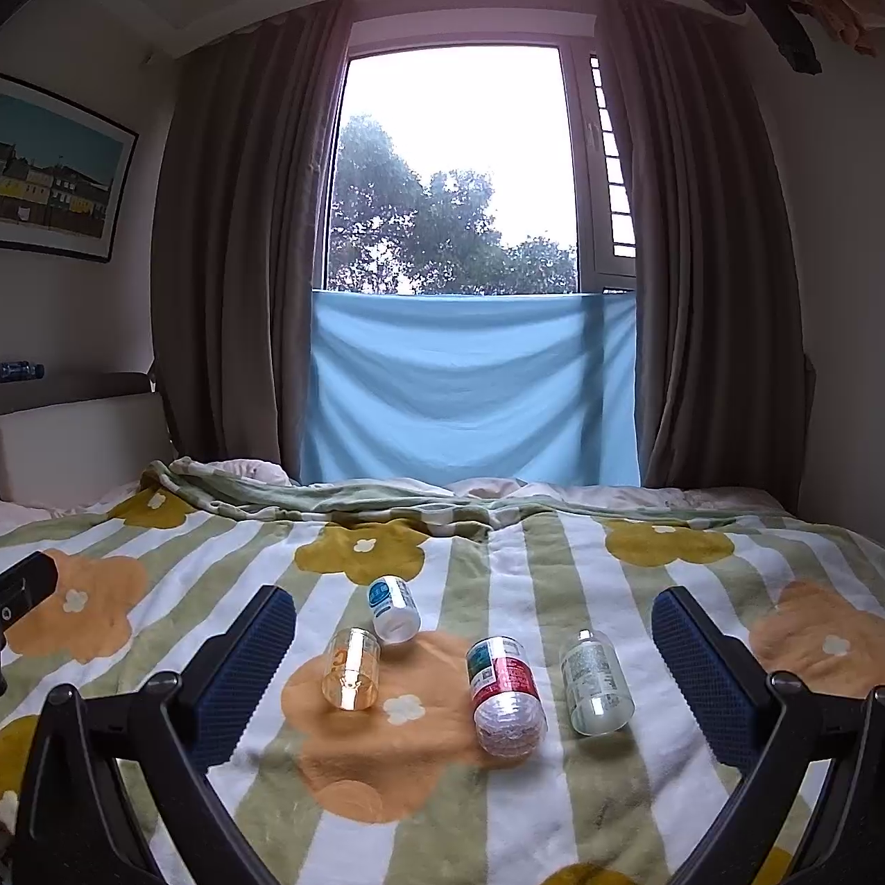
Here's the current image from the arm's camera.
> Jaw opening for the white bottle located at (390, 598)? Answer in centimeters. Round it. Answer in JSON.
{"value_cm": 6}
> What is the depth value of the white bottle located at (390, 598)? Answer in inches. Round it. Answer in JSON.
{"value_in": 21}
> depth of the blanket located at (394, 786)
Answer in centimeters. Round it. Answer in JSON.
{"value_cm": 30}
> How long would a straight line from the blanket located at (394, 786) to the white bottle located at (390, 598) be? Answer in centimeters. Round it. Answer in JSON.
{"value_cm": 26}
